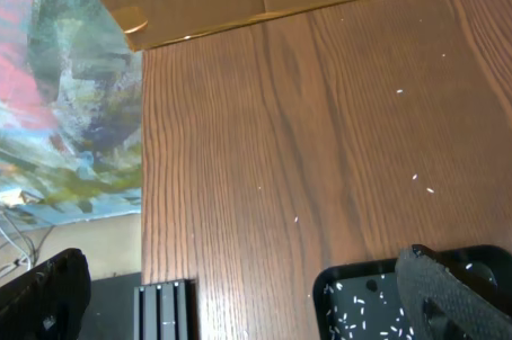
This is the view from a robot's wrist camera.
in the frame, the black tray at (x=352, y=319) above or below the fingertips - Below.
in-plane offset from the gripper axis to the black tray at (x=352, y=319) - Right by 0.113 meters, down by 0.251 meters.
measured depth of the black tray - 0.364 meters.
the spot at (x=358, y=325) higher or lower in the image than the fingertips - Lower.
